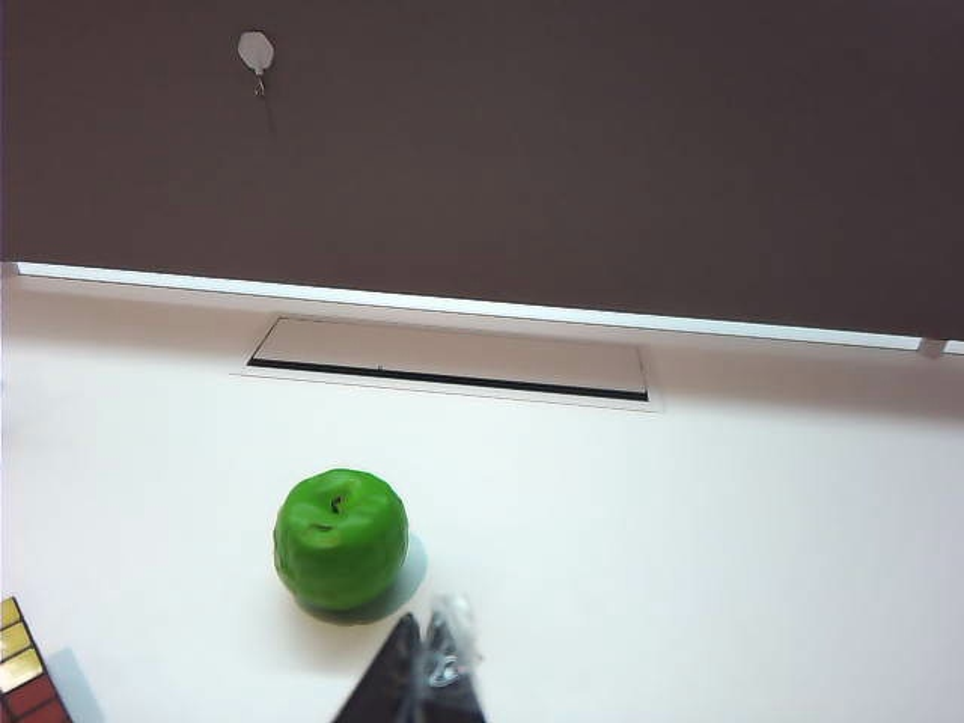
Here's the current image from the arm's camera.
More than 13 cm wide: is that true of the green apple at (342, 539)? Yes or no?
no
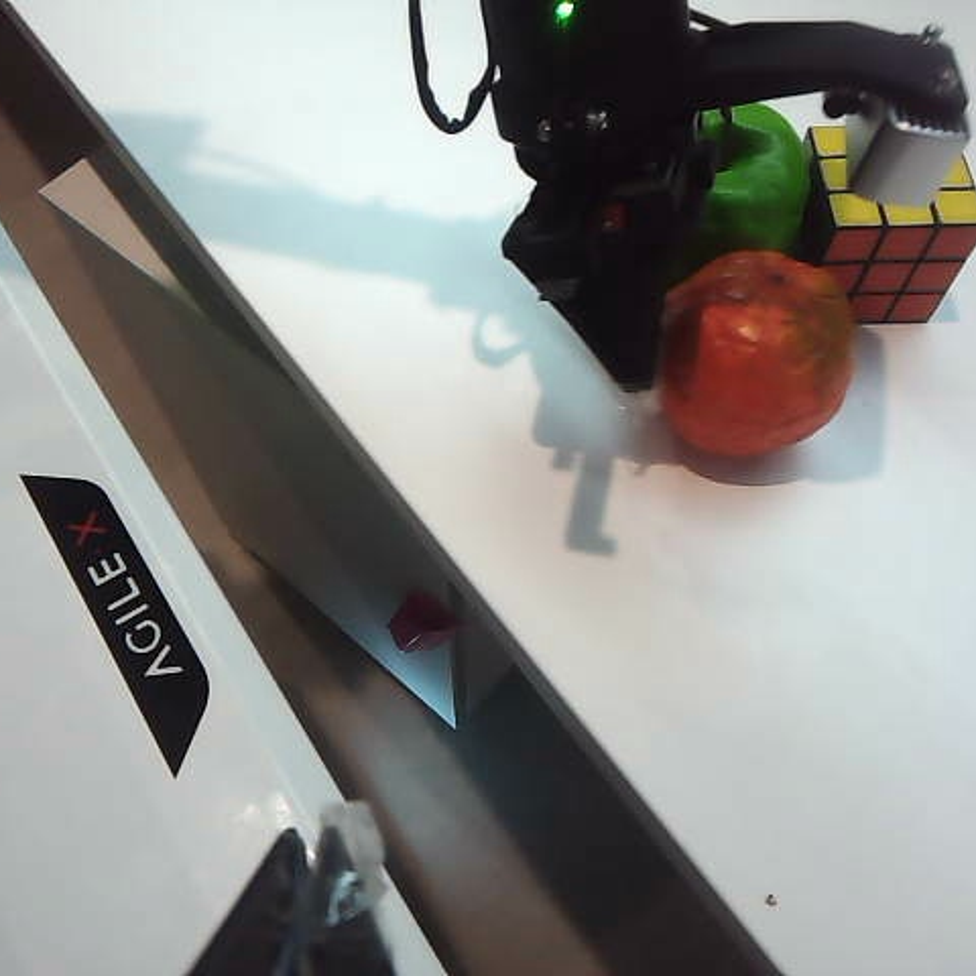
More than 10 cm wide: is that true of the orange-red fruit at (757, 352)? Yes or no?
no
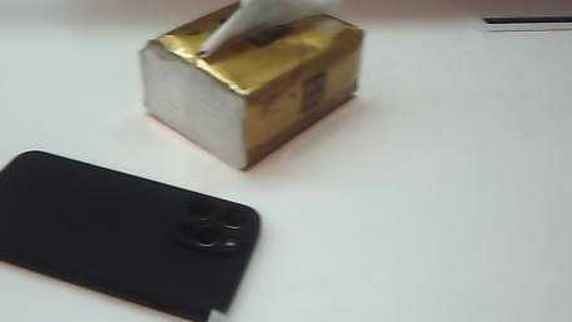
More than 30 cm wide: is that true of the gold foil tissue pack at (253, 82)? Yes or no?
no
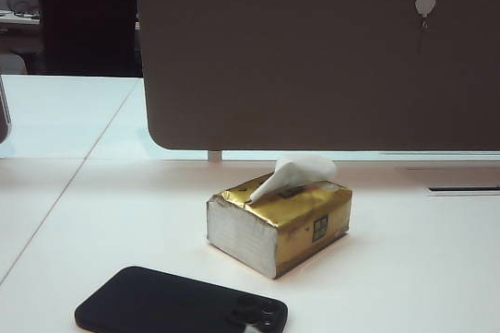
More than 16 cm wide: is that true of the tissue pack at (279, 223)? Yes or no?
no
